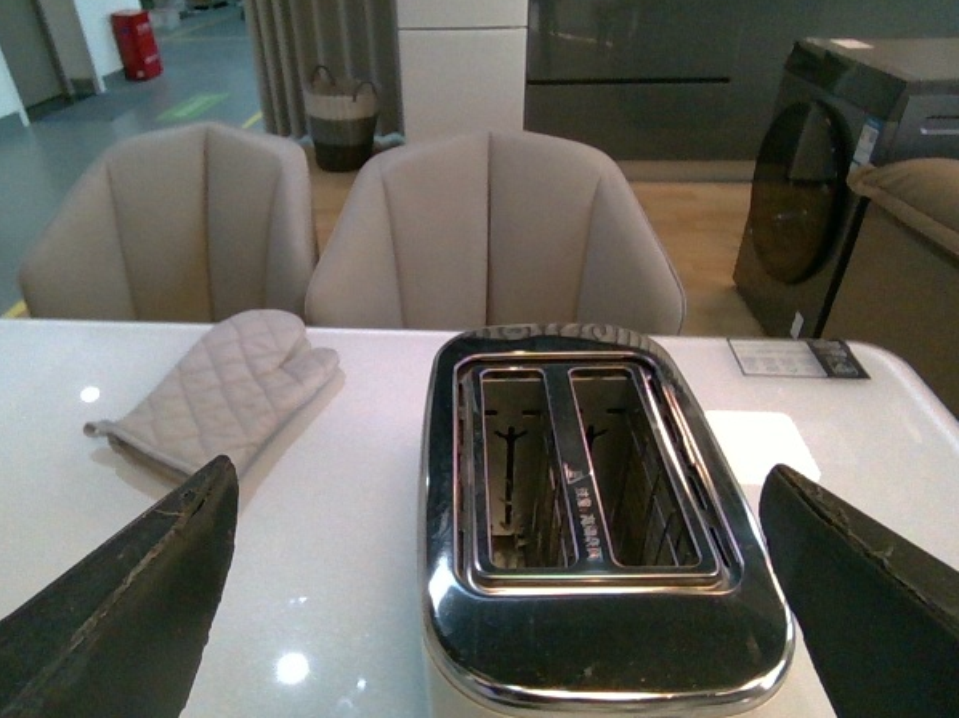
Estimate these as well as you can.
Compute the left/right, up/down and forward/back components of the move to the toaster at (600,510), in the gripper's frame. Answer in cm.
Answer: 6.3 centimetres right, then 14.5 centimetres down, then 14.0 centimetres forward
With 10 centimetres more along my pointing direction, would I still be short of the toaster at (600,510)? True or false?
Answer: True
